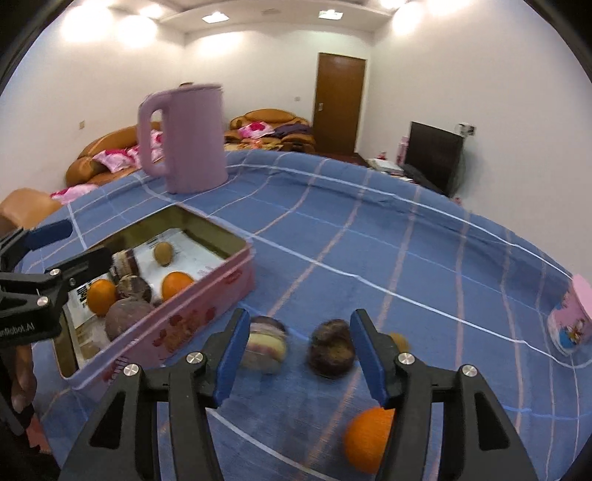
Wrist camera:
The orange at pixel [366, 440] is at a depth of 0.089 m.
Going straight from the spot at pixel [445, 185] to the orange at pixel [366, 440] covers 1.638 m.
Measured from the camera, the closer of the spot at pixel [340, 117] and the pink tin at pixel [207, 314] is the pink tin at pixel [207, 314].
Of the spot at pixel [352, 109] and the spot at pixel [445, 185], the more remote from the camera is the spot at pixel [352, 109].
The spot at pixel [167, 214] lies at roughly 0.252 m from the camera.
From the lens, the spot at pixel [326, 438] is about 0.111 m away.
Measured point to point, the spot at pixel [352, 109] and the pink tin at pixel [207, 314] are 4.493 m apart.
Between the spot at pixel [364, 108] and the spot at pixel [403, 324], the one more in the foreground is the spot at pixel [403, 324].
